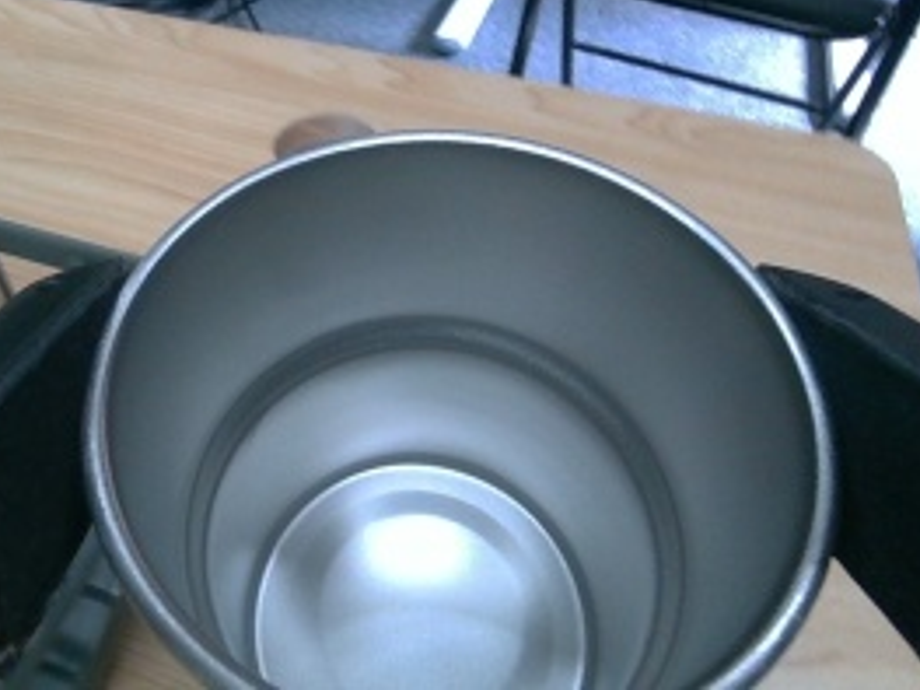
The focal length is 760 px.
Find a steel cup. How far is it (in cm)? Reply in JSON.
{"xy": [456, 429], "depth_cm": 11.9}
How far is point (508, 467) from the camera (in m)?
0.12
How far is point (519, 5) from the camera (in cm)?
166.1
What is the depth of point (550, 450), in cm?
11.3
